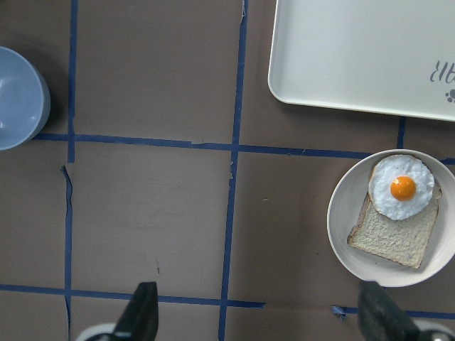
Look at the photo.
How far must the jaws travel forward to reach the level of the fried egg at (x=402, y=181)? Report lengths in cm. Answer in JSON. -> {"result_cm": 29}
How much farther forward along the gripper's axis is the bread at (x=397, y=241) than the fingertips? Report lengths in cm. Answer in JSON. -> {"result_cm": 30}
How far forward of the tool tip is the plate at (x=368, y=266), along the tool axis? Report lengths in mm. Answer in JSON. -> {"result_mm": 313}
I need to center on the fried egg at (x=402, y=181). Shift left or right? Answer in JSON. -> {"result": "right"}
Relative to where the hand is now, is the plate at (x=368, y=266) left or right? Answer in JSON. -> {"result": "right"}
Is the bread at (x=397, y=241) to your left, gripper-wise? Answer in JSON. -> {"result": false}
